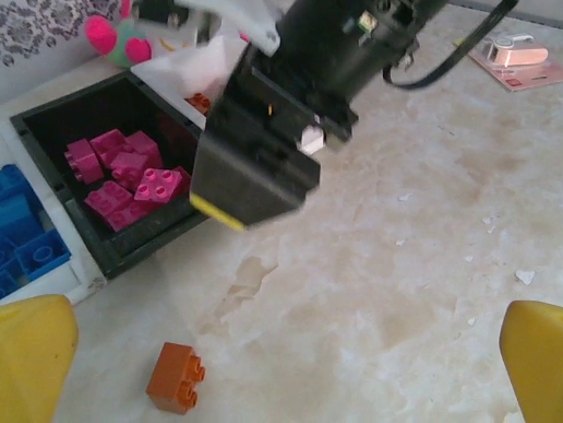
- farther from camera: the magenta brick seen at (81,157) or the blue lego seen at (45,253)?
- The magenta brick
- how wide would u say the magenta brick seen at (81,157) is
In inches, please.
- 1.0in
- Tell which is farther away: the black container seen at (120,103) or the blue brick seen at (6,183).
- The black container
